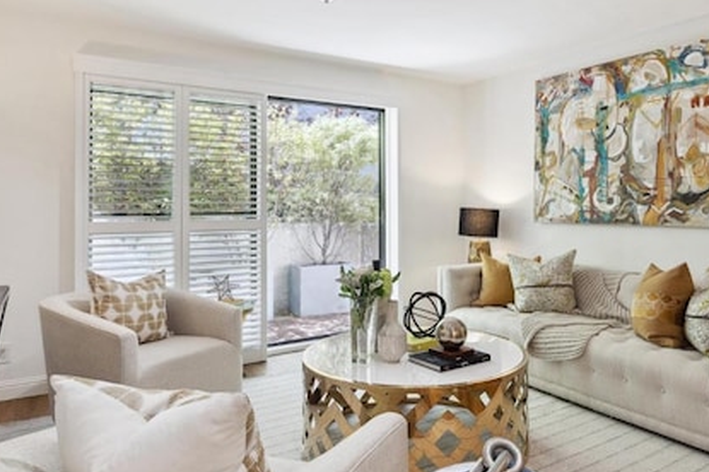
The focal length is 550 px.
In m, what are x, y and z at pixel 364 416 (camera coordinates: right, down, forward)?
(0.06, 0.80, 2.51)

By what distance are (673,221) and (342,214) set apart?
2.85 meters

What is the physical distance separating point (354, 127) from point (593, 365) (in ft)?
10.0

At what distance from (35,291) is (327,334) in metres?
2.26

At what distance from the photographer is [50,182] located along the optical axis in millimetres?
3844

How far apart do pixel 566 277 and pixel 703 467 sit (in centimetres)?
158

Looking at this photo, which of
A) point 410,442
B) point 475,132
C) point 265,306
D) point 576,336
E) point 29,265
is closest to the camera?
point 410,442

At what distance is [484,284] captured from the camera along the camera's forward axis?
426 cm

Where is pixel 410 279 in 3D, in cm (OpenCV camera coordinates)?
(56, 41, 526)

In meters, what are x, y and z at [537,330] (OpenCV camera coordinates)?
(1.17, 0.60, 3.44)

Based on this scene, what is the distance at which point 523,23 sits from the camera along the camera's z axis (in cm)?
353

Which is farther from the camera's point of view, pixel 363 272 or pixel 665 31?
pixel 665 31

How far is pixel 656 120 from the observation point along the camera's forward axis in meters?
3.56

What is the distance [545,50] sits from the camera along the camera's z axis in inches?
163

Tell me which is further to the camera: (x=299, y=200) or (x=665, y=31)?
(x=299, y=200)

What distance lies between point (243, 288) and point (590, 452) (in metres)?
2.75

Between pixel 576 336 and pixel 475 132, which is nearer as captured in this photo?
pixel 576 336

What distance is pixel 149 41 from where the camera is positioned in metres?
4.05

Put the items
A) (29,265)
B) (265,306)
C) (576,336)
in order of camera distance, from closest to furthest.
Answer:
(576,336)
(29,265)
(265,306)

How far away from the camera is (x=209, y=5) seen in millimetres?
3429

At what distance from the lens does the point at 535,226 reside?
464 cm

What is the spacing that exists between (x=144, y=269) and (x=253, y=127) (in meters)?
1.33

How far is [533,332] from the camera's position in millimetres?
3451
